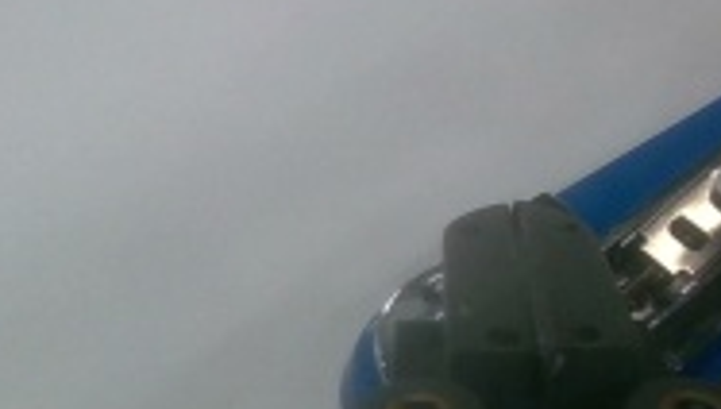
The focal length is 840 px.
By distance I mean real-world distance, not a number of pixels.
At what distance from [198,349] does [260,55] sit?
0.077 meters

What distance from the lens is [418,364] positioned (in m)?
0.099

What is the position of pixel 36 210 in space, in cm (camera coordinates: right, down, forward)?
(-6.1, 0.1, 16.3)

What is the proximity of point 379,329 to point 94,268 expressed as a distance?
0.061 m

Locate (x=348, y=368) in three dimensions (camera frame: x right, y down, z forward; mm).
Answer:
(-2, 27, 136)

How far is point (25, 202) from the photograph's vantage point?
16.4cm

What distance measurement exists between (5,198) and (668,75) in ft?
0.475

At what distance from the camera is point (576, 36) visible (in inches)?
7.84

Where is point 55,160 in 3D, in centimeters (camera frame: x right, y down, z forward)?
(-6.0, -0.9, 17.1)

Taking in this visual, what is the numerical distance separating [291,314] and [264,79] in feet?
0.206

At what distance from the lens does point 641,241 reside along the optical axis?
10.9 cm

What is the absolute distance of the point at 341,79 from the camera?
188 mm

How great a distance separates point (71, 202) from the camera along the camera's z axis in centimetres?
16.4

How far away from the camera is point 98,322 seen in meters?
0.146

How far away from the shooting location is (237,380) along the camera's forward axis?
138 millimetres

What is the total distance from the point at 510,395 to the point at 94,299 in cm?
9.5

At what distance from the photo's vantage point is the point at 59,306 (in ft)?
0.486

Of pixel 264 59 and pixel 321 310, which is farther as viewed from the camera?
pixel 264 59
